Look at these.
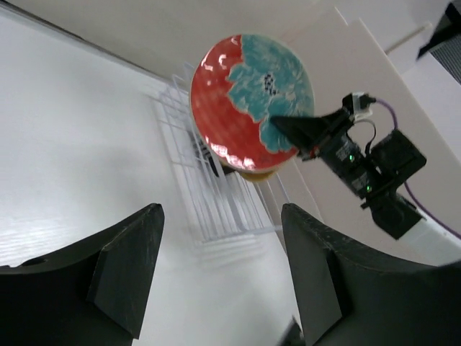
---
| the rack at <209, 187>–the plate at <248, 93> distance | 30.0 cm. |
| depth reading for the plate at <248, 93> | 45.1 cm. |
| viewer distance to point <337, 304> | 7.1 cm. |
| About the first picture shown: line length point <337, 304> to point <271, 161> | 39.5 cm. |
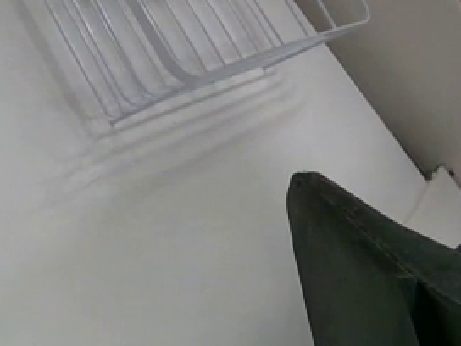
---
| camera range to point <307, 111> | 73.0 cm. |
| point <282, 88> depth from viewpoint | 71.5 cm. |
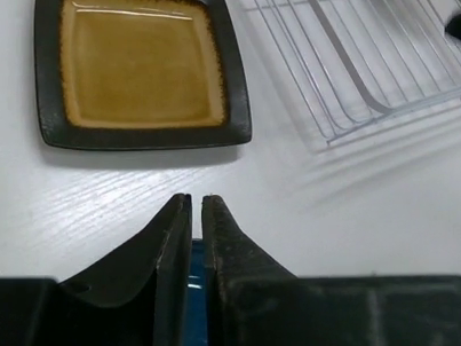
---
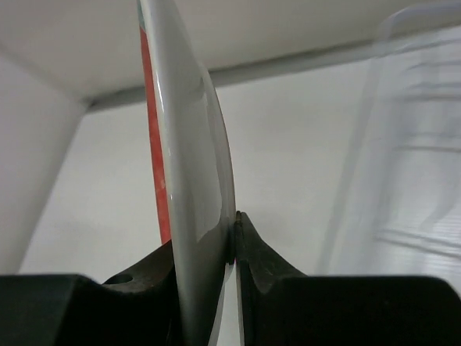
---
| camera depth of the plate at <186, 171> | 8.6 cm. |
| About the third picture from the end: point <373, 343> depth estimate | 10.0 cm. |
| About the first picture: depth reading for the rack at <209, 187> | 69.1 cm. |
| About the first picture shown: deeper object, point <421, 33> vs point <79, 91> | Point <421, 33>. |
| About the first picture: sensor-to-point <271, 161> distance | 46.0 cm. |
